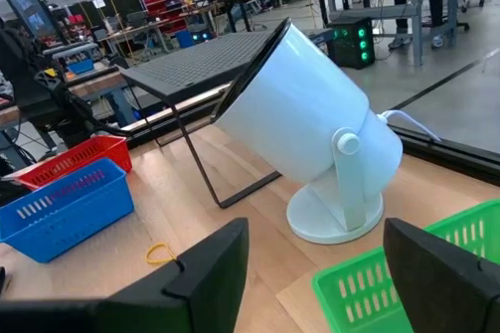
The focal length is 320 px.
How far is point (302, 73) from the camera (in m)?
0.23
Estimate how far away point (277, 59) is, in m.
0.22
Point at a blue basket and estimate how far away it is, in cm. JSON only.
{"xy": [54, 218], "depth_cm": 38.3}
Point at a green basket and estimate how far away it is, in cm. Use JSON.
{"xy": [495, 230], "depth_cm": 23.5}
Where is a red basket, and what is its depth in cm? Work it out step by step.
Position in the image: (58, 165)
Opposite edges: (33, 169), (127, 151)
Size in the image = √((127 − 33)² + (169 − 151)²) = 96 px
Real size ≈ 16.0 cm
Distance from the camera = focal length × real size ÷ size in the image = 320 × 16.0 ÷ 96 = 53.3 cm
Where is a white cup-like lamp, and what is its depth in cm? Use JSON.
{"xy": [292, 109], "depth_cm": 23.5}
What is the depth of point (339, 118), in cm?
24.5
